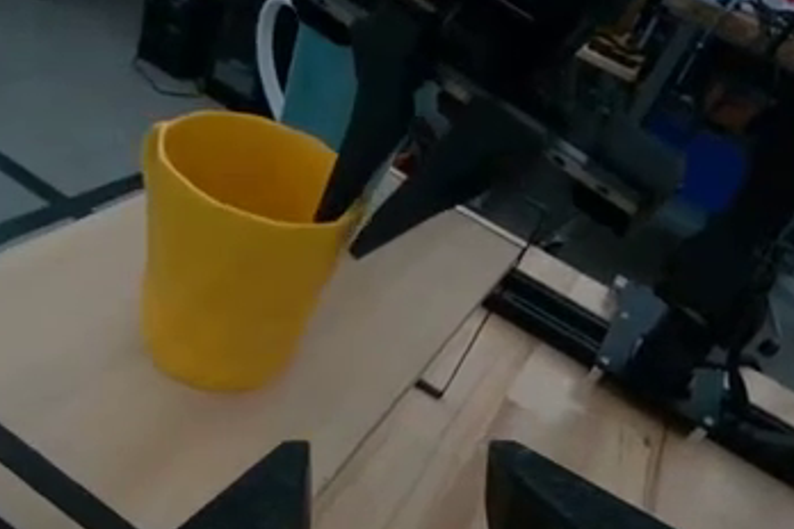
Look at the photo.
If an editor dragged the two together until they overlapped, respecting occlusion by depth, which of the orange-yellow mug at 233,242 or the pale teal-white mug at 318,74 would get covered? Answer: The pale teal-white mug
In pixel coordinates where y counts downward from the top row, which of the pale teal-white mug at 318,74 or the orange-yellow mug at 233,242 has the larger y value? Answer: The orange-yellow mug
